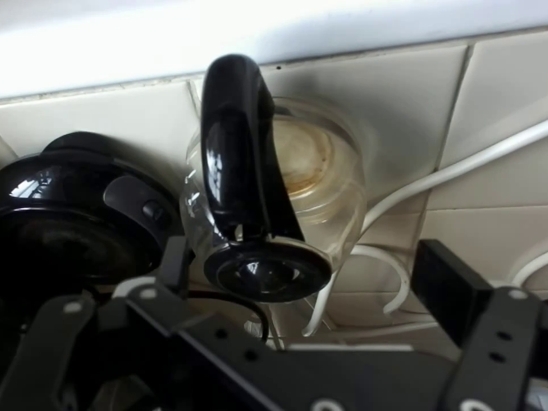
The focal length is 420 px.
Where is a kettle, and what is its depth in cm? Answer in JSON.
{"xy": [272, 197], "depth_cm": 20.1}
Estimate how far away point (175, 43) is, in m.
0.235
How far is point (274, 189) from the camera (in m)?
0.202
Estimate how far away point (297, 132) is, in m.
0.265
